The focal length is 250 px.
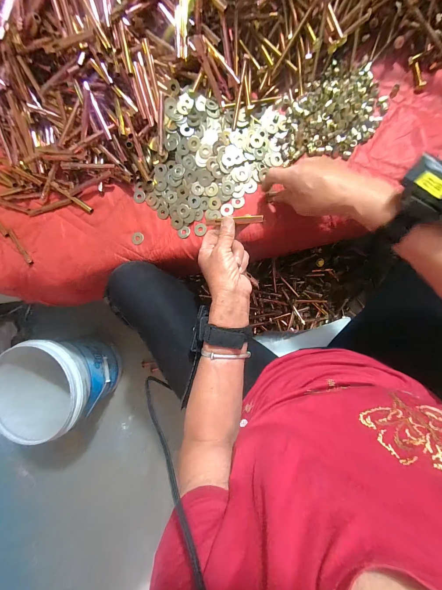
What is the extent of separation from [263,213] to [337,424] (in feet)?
1.019

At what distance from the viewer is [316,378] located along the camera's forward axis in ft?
1.146

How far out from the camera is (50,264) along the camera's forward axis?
469 mm

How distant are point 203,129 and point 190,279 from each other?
0.788ft

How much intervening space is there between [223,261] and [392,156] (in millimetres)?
307

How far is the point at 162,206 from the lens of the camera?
1.428 ft

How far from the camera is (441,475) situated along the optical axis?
0.188 meters

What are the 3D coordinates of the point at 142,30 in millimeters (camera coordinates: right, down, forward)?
(-121, -408, 387)

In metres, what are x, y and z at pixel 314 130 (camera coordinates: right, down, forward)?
(0.146, -0.257, 0.392)

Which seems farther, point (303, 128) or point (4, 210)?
point (4, 210)

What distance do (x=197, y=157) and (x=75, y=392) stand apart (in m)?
0.622

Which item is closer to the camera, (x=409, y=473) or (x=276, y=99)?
(x=409, y=473)

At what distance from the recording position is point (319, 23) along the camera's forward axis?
0.352 m

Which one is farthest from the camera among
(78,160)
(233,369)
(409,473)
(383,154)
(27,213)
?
(27,213)

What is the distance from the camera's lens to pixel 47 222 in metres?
0.474

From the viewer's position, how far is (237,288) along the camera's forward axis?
33.3cm

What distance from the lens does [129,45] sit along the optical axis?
15.42 inches

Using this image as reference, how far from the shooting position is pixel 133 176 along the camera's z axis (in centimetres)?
43.8

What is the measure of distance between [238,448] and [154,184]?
0.413m

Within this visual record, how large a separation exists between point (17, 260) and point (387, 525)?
0.626 m

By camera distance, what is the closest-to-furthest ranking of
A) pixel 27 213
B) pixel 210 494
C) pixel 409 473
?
1. pixel 409 473
2. pixel 210 494
3. pixel 27 213

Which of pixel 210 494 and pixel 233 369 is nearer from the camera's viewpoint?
pixel 210 494

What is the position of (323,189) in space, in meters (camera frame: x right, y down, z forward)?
(0.122, -0.126, 0.300)
